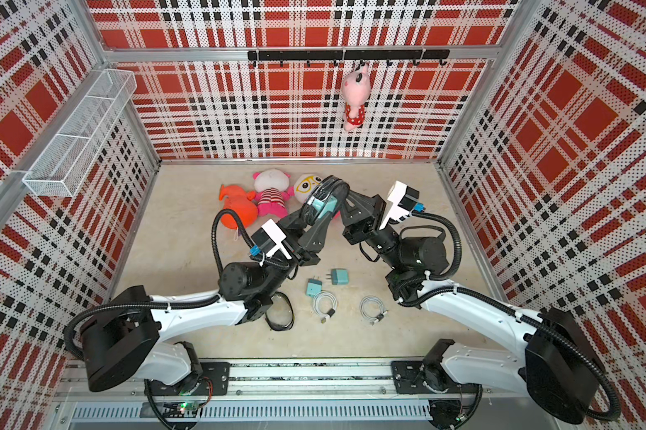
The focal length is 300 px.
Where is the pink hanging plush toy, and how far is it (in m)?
(356, 83), 0.913 m
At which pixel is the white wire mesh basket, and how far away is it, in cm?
(91, 119), 81.4 cm
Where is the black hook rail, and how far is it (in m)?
(300, 54), 0.903 m
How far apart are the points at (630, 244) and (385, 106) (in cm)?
72.3
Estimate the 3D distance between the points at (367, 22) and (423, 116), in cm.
43.9
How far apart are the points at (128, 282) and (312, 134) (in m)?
0.820
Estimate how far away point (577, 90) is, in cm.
69.9
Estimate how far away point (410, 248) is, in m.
0.542
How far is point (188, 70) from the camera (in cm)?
97.2
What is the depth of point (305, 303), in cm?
86.7
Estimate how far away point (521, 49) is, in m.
0.867
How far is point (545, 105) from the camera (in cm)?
78.8
